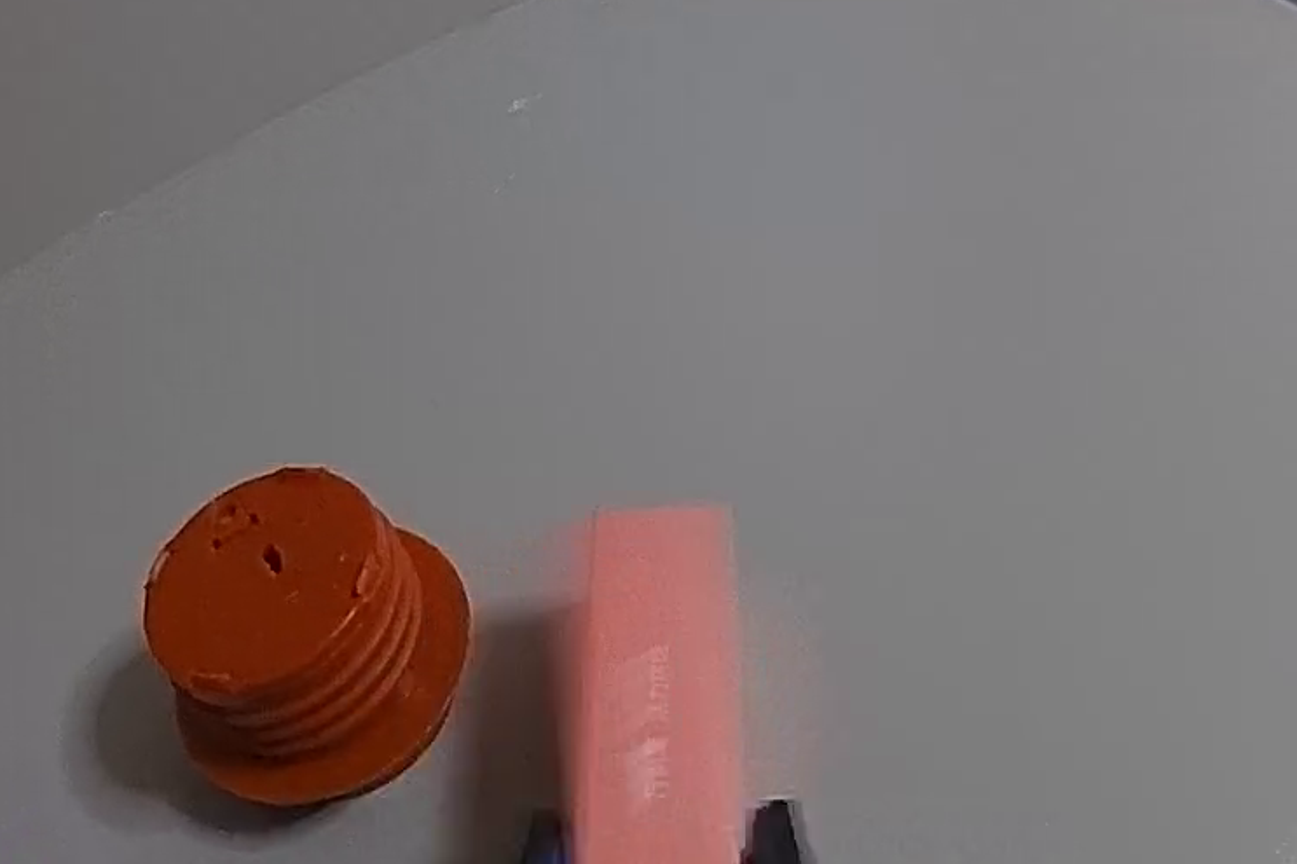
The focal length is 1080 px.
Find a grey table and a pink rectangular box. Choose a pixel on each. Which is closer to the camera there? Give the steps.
Grey table: at (1180, 451), depth ≈ 15.6 cm
Pink rectangular box: at (657, 695), depth ≈ 12.1 cm
Comparison: 12.1 < 15.6
Answer: pink rectangular box
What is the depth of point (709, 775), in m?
0.115
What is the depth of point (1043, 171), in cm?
20.6
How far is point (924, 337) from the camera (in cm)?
17.9
